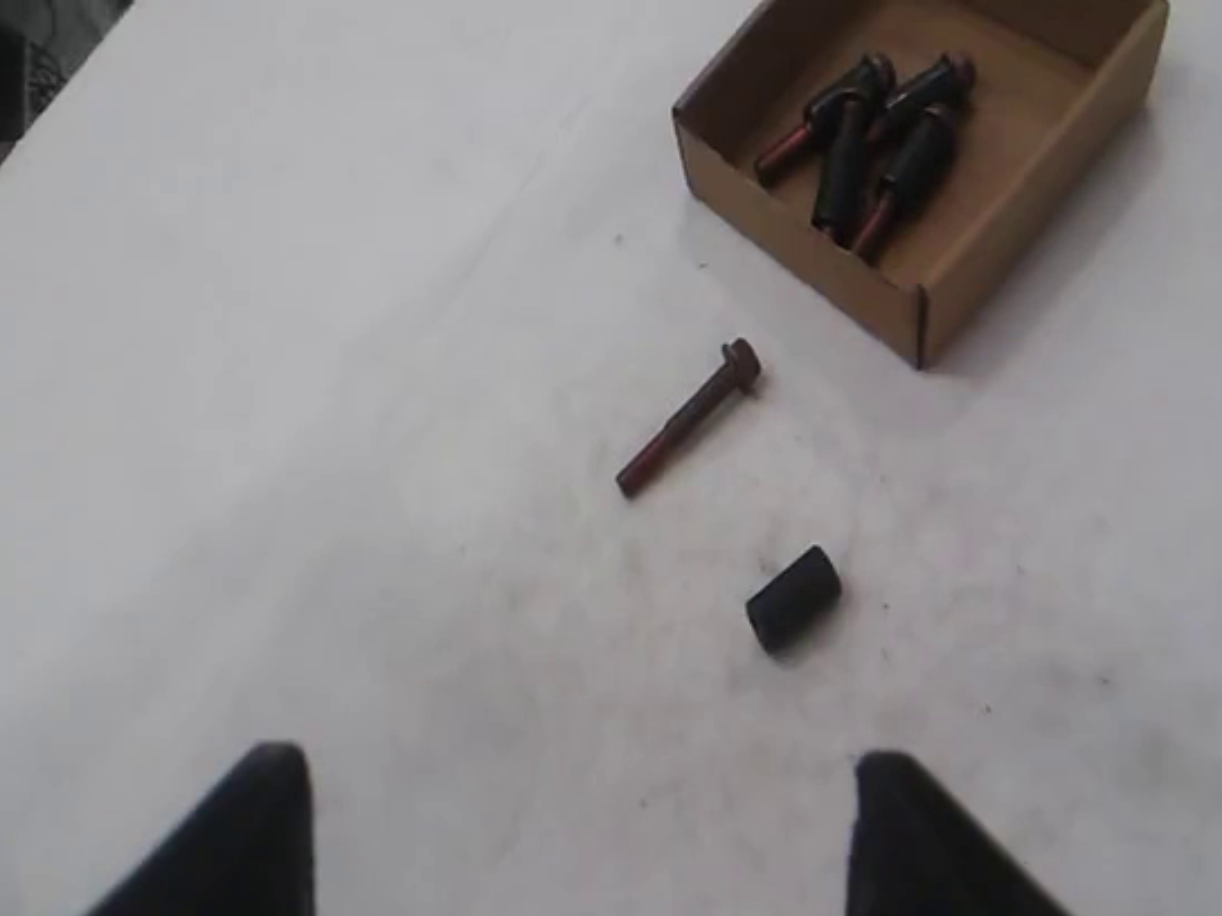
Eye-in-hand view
How wide is the short black sleeve located at (793, 599), for grasping purposes (cm)?
=> 1.9 centimetres or so.
How far from the copper-coloured bolt located at (685, 419) is the short black sleeve located at (793, 599) (cm)?
=> 8.6 centimetres
How far from the camera would you say the short black sleeve located at (793, 599) is (cm)?
=> Maybe 37.5 centimetres.
